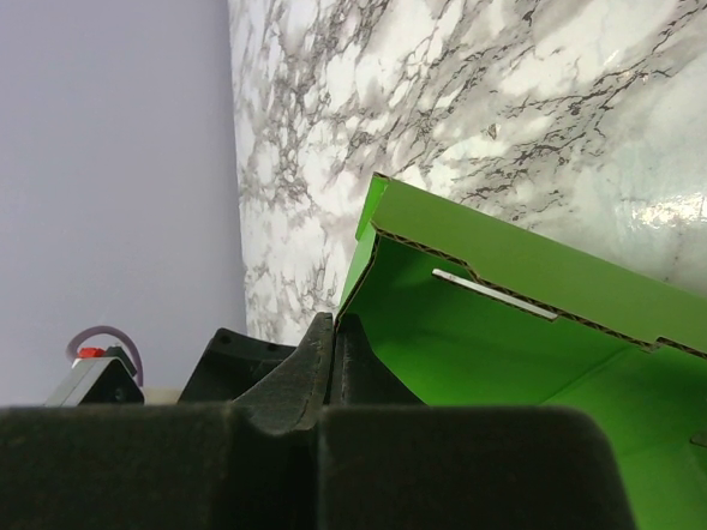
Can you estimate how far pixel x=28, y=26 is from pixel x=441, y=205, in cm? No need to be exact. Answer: about 82 centimeters
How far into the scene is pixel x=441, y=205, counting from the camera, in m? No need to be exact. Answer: about 0.11 meters
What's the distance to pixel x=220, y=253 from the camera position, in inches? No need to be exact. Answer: about 30 inches
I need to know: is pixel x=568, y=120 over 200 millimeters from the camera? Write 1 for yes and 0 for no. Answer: 0
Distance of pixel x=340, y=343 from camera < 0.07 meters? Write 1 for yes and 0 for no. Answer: 0
